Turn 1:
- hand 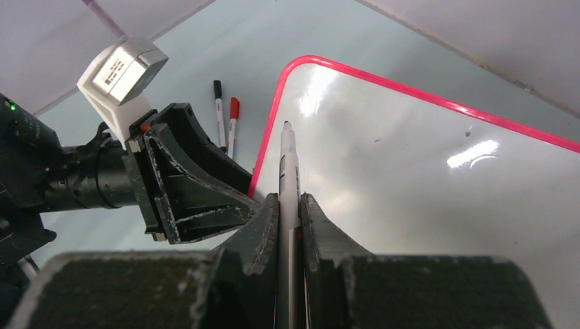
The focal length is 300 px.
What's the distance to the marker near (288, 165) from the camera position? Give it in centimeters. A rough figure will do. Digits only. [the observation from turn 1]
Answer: 15
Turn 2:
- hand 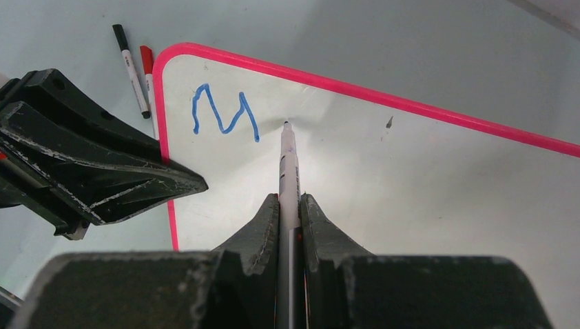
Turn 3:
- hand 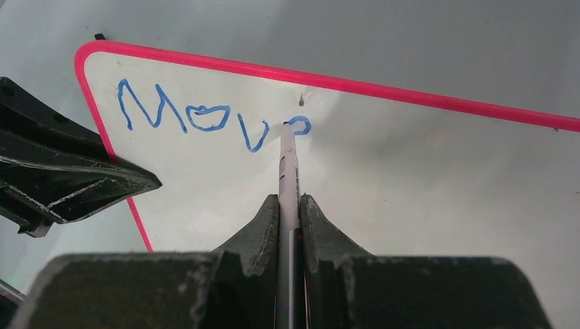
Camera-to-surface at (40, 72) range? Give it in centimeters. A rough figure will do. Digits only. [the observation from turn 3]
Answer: 44
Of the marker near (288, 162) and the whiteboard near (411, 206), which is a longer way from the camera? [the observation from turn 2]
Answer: whiteboard
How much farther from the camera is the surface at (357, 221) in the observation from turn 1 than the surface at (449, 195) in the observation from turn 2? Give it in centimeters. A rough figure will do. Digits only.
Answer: 5
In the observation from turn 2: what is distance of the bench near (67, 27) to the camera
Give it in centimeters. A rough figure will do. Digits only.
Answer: 41
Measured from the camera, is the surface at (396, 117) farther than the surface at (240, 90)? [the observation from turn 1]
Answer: Nope.
